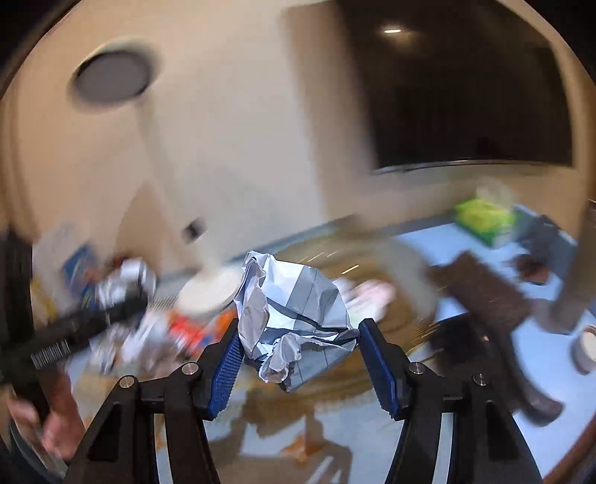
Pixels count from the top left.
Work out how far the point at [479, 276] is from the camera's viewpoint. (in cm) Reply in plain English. Judging by eye, the point at [479, 276] is 28.4 centimetres from the camera.
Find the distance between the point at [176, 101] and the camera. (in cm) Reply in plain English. Relative to the camera, the point at [176, 101] sits at a depth of 32.9 centimetres.
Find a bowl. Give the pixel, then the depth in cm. [409, 320], 28.2 centimetres
